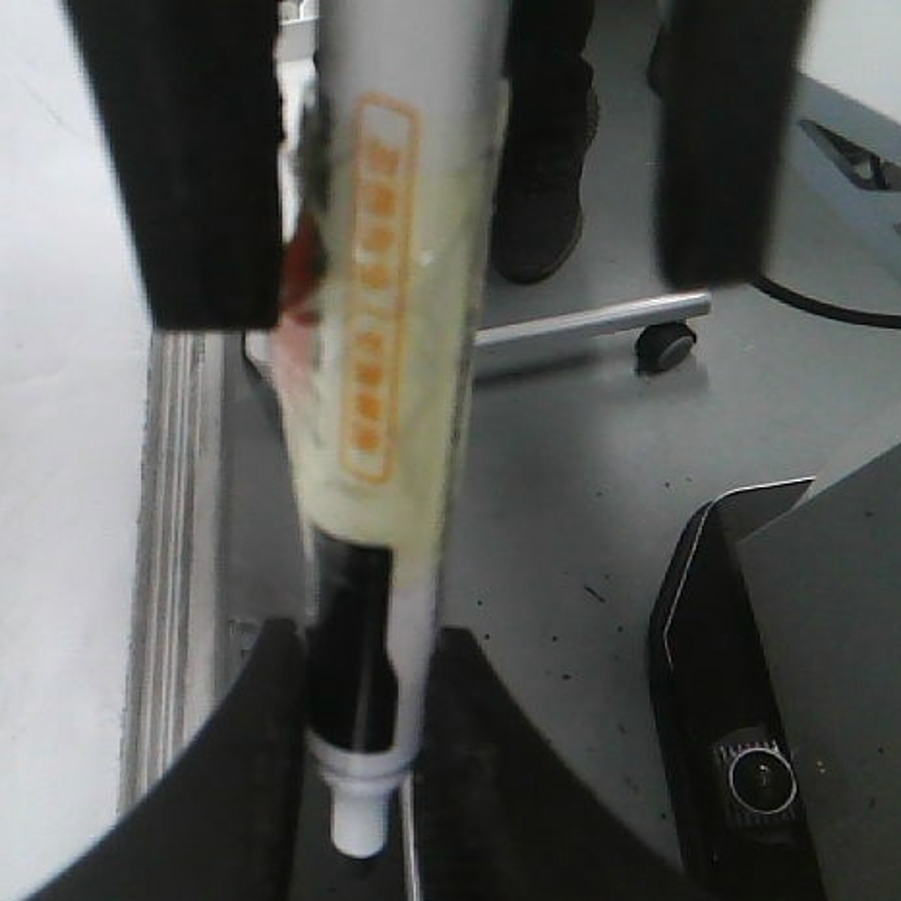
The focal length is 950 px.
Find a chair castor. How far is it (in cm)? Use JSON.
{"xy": [664, 347], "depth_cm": 107.0}
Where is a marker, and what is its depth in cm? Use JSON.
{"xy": [387, 387], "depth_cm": 8.4}
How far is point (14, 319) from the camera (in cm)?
21.7
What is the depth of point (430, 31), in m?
0.072
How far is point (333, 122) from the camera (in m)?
0.077
